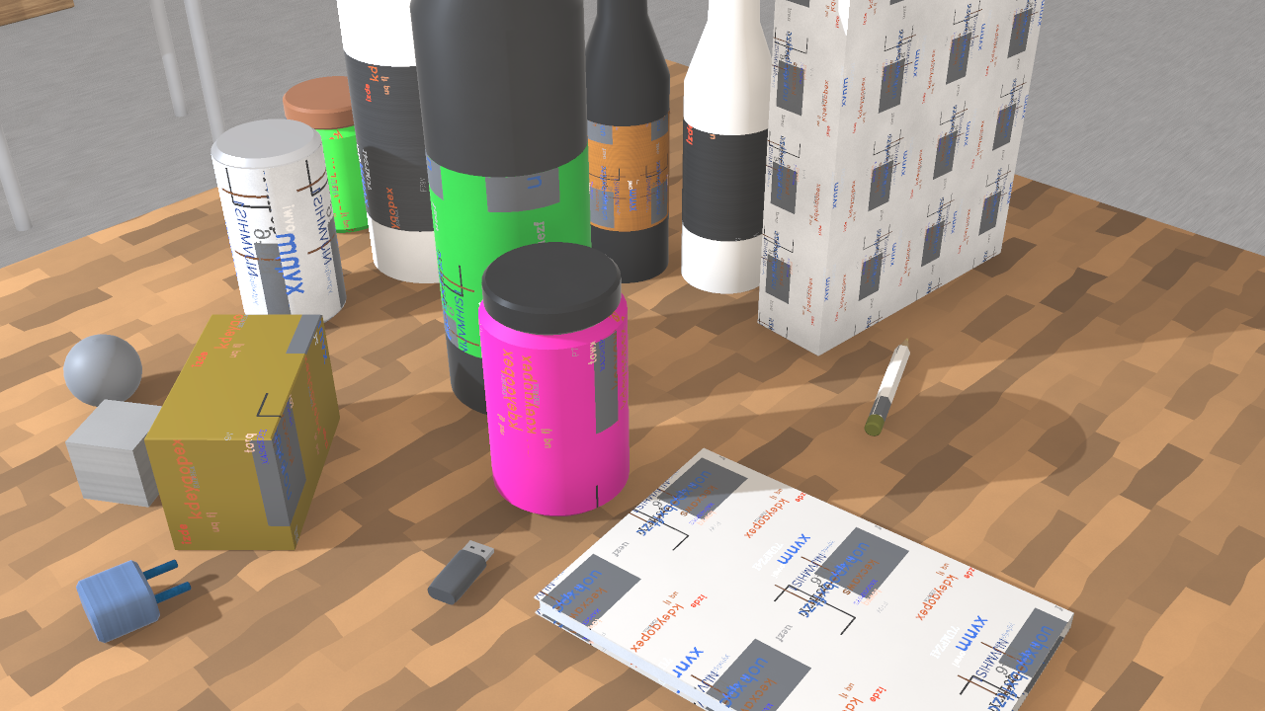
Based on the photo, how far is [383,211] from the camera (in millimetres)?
848

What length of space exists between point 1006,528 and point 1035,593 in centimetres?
4.7

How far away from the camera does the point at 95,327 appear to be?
82.8cm

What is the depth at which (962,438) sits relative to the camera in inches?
28.41

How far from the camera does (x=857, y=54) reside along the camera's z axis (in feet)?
2.262

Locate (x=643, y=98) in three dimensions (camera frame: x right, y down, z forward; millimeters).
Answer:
(7, -161, 796)

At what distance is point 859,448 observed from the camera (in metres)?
0.715

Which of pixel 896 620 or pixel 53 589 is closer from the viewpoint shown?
pixel 896 620

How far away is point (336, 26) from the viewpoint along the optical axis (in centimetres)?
324.6

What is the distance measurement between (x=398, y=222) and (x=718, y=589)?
1.206 feet

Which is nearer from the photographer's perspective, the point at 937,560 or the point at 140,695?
the point at 140,695

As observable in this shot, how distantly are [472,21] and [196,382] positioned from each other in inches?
9.06

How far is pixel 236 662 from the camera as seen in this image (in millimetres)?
588

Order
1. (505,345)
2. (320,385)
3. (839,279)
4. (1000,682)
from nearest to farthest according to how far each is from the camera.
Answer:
(1000,682) → (505,345) → (320,385) → (839,279)

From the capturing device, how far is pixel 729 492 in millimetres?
668

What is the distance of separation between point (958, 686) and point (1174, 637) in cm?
11.8

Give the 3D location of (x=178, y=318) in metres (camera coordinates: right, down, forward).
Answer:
(-0.298, -0.024, 0.836)
